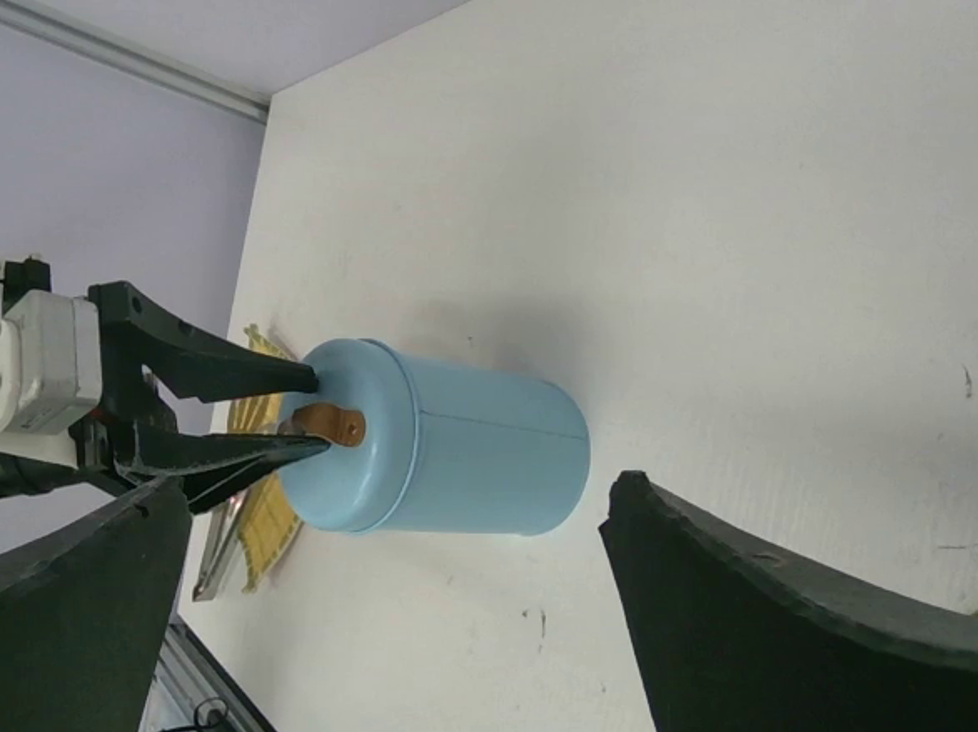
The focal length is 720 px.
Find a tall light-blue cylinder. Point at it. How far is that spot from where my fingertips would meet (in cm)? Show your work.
Where the fingertips would meet: at (395, 493), depth ≈ 14.9 cm
Tall light-blue cylinder: at (466, 466), depth ≈ 38.7 cm
Ahead = object depth - fingertip depth = 38.7 - 14.9 = 23.8 cm
Right of the fingertips ≈ 3.6 cm
Down from the fingertips ≈ 1.4 cm
Total distance = √(ahead² + right² + down²) = √(23.8² + 3.6² + 1.4²) = 24.1 cm
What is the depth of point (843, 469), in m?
0.332
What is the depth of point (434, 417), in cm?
37.1
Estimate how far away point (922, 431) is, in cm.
30.8
